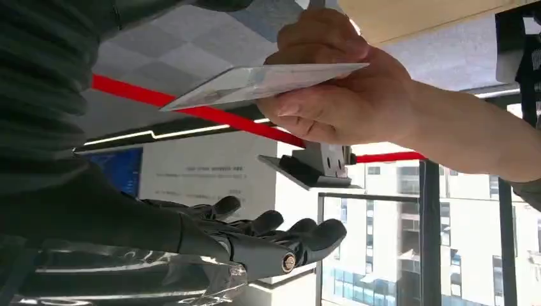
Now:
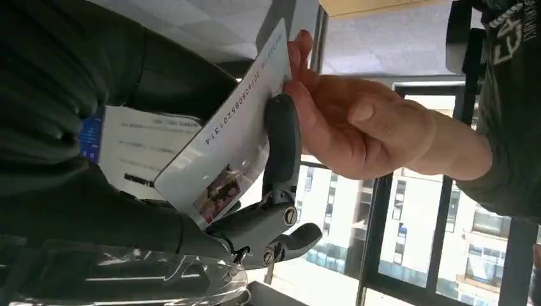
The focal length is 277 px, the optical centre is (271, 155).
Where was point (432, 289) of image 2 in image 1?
out of view
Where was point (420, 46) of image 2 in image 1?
[445, 63]
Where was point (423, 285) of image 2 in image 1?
out of view
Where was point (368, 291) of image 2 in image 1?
out of view
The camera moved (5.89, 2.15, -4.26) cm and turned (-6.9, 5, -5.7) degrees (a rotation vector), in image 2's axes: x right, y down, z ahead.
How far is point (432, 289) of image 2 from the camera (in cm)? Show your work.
Same point in image 1: out of view, so can't triangulate
Depth by eye: about 295.6 cm
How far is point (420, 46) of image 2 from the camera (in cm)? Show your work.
Same point in image 1: (445, 63)
Lens distortion: small
Without the rotation = (445, 63) rotated by (6.9, -5, 5.7) degrees = (429, 47)
Disparity in x = 429 - 420 = 9 px, too small to triangulate
Depth by eye: about 248.3 cm
